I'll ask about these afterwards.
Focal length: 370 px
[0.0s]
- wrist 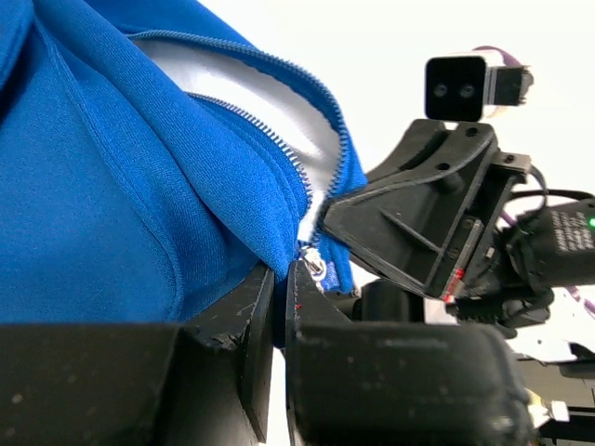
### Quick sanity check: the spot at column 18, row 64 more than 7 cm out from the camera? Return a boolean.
true

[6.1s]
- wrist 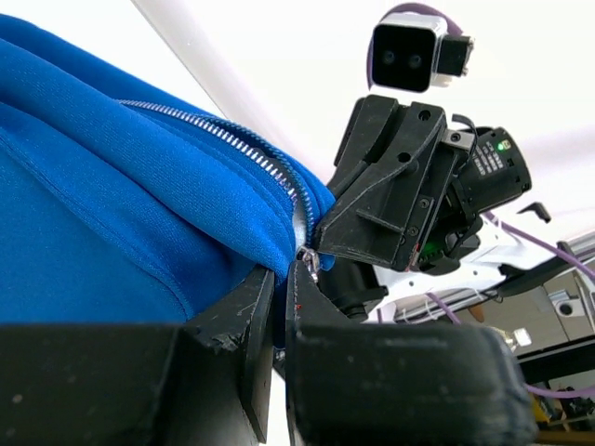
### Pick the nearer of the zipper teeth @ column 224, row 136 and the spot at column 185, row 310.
the spot at column 185, row 310

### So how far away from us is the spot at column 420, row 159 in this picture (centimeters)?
22.2 cm

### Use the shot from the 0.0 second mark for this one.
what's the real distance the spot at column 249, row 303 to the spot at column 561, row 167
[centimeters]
63.1 cm

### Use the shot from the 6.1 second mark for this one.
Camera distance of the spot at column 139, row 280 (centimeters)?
12.6 cm

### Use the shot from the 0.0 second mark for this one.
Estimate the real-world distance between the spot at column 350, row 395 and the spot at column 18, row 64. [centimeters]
17.2 cm

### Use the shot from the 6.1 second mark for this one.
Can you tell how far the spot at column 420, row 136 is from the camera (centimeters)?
21.2 cm

